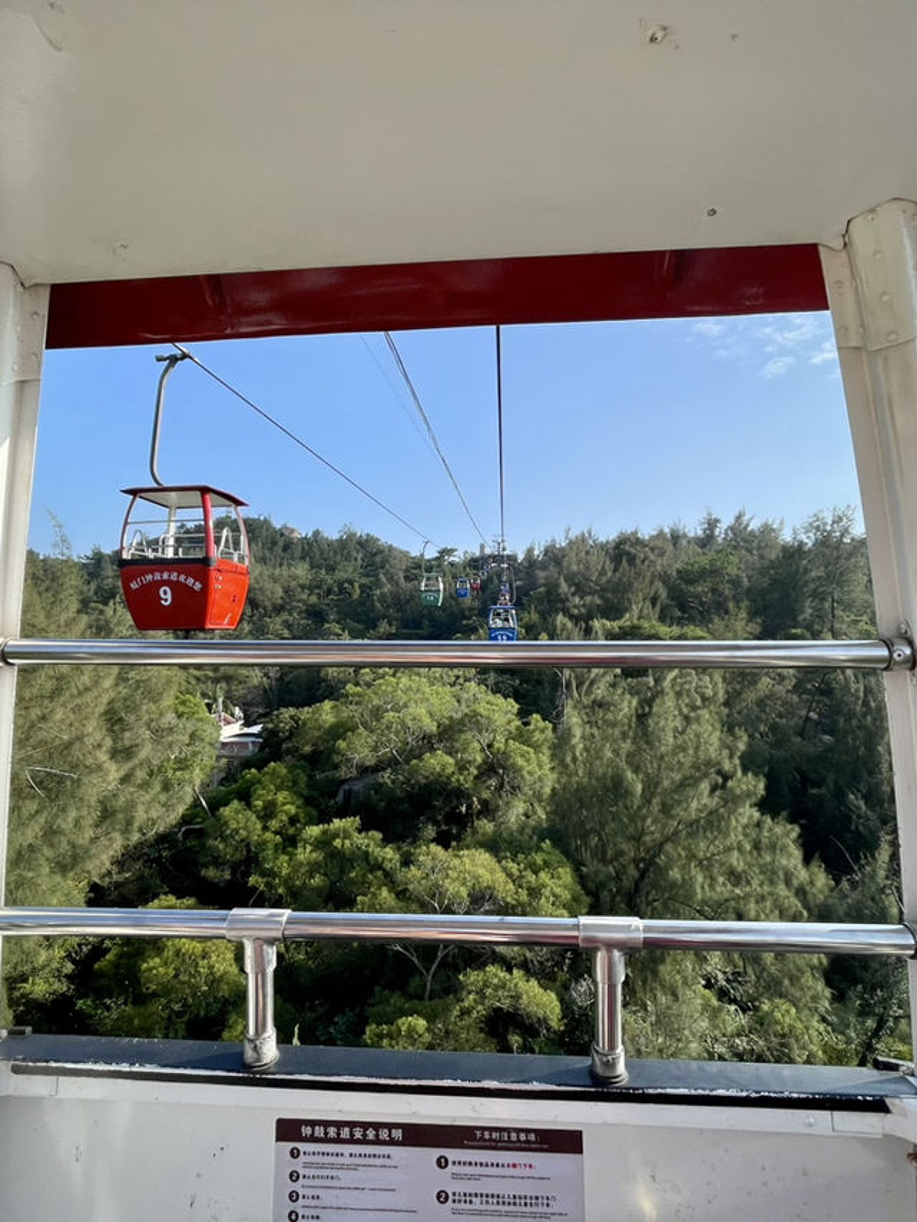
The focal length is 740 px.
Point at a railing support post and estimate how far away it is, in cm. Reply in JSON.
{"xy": [258, 977], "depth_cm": 86.2}
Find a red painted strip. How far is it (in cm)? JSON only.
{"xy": [437, 297], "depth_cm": 112.1}
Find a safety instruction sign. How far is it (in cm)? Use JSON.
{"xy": [423, 1171], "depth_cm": 85.4}
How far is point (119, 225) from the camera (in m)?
0.990
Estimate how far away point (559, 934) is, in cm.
82.5
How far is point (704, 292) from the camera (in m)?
1.104
